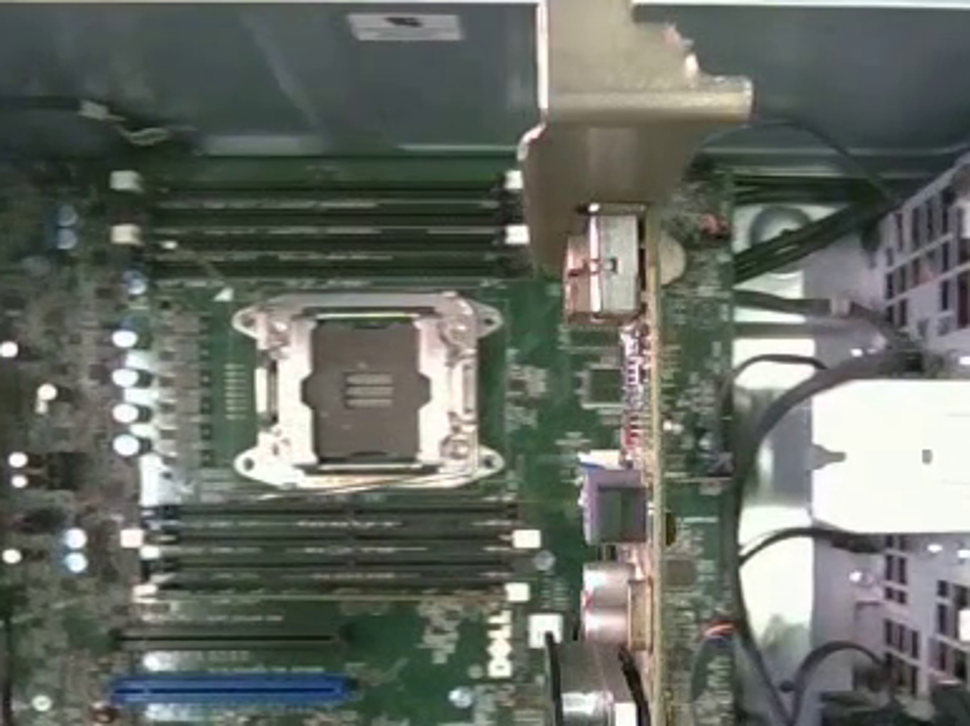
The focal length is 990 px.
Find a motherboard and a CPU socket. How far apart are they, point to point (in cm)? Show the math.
Motherboard: at (322, 458), depth ~ 38.5 cm
CPU socket: at (368, 375), depth ~ 38.6 cm
Difference in the image plane ~ 3.7 cm
Depth difference = 38.6 - 38.5 = 0.1 cm
Straight-line distance = sqrt(difference in the image plane**2 + depth difference**2) = sqrt(3.7**2 + 0.1**2) = 3.7 cm
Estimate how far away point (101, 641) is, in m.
0.388
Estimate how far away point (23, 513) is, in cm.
38.3
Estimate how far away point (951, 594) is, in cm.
33.8
